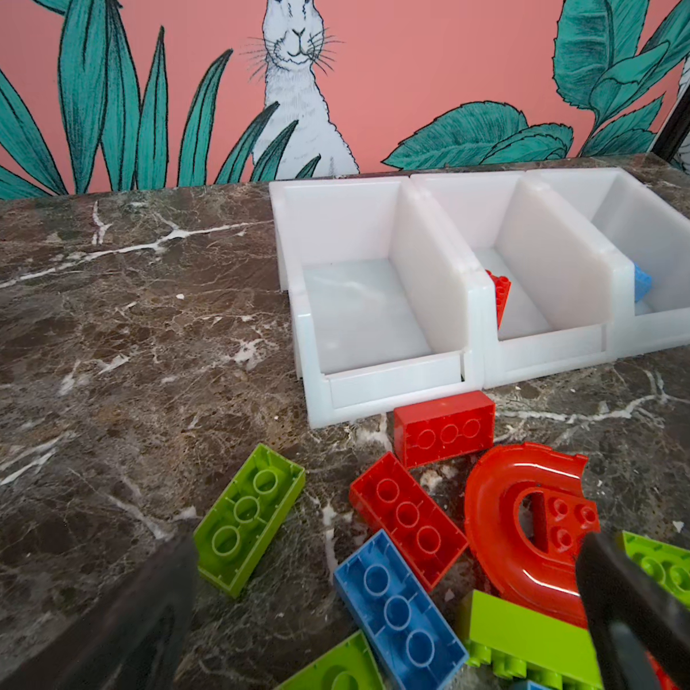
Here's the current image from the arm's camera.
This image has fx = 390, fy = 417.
Does nudging the blue brick at (422, 652) on its right side, as the camera sees it, move it farther or closer, relative to the lime green brick at (537, 648)?
farther

If this image were projected onto a thin translucent screen, which side of the blue brick at (422, 652) would the lime green brick at (537, 648) seem to be on, left or right, to someone standing behind the screen?
left

